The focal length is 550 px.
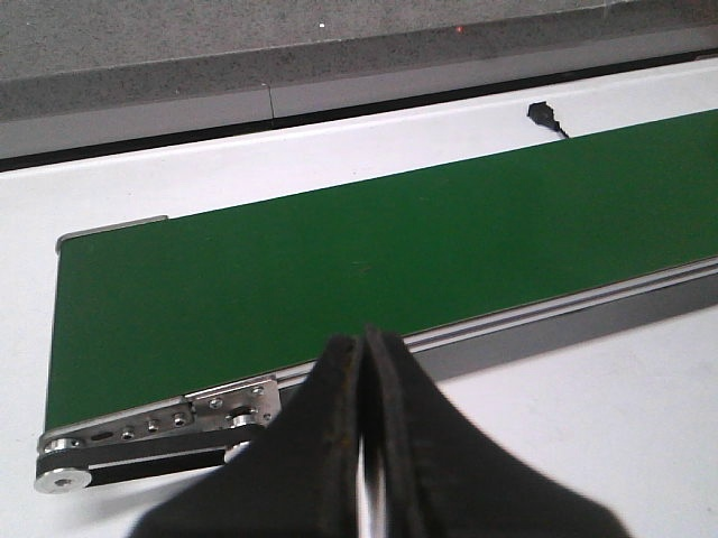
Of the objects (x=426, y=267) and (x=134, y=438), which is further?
(x=426, y=267)

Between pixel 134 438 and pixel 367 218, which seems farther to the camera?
pixel 367 218

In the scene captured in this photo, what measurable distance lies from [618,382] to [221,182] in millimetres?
387

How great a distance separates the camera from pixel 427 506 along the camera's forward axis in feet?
0.203

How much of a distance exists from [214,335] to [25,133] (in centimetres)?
34.7

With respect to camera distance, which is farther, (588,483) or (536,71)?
(536,71)

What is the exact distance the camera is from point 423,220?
412mm

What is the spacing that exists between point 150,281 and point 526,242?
0.263m

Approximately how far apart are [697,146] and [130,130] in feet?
1.737

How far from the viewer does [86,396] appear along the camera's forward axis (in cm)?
31.7

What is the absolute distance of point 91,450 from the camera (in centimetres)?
29.7

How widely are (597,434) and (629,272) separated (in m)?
0.110

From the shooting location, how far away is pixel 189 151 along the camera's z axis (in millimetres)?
574

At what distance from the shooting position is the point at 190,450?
0.312 meters

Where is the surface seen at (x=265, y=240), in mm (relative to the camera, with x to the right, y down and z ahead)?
(-69, -3, 400)

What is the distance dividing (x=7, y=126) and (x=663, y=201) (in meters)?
0.583

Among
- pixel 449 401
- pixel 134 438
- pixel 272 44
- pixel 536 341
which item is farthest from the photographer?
pixel 272 44

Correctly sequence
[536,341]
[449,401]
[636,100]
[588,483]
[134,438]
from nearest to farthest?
1. [449,401]
2. [134,438]
3. [588,483]
4. [536,341]
5. [636,100]

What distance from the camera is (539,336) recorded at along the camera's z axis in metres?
0.393

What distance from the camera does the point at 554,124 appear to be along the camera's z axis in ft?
1.956

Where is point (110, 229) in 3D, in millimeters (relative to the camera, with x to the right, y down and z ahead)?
(-182, -11, 405)

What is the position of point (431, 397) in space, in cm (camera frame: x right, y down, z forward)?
(1.1, 2.4, 8.8)

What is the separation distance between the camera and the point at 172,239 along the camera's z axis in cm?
40.0
